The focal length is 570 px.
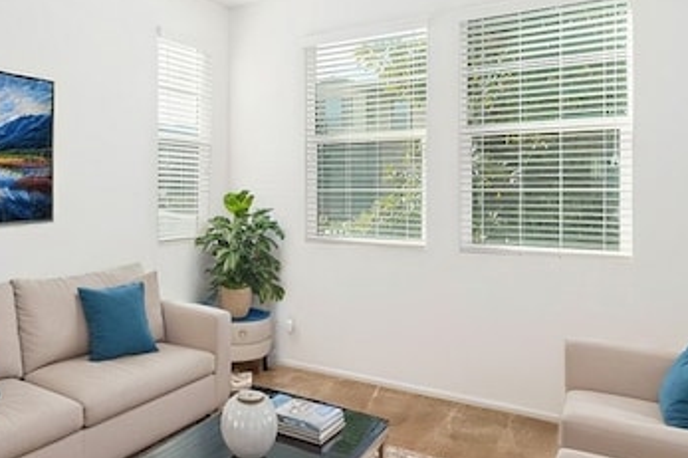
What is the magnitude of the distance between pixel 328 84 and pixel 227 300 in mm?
1842

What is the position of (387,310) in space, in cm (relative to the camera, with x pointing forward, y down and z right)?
(424, 57, 28)

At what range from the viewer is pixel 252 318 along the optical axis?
4.41 metres

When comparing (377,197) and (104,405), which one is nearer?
(104,405)

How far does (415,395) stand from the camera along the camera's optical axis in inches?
163

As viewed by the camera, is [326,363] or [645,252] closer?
[645,252]

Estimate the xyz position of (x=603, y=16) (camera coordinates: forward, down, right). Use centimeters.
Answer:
(358, -128, 151)

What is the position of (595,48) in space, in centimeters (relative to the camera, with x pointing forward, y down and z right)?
(361, -110, 148)

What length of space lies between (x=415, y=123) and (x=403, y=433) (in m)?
2.03

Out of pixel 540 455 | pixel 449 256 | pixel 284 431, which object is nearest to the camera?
pixel 284 431

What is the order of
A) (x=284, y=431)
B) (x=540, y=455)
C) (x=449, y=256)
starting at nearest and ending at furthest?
(x=284, y=431), (x=540, y=455), (x=449, y=256)

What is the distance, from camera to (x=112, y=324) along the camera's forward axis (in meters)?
3.09

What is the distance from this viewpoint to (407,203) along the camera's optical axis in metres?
4.18

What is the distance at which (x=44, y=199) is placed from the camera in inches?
126

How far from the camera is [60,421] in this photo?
8.01 feet

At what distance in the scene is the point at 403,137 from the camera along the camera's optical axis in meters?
4.16

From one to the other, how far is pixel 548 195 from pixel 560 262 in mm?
419

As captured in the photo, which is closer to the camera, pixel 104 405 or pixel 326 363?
pixel 104 405

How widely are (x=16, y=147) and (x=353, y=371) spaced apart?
110 inches

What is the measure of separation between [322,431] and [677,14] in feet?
9.71

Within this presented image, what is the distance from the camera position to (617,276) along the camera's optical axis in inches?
143

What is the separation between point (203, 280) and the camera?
456 cm

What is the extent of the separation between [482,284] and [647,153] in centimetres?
122
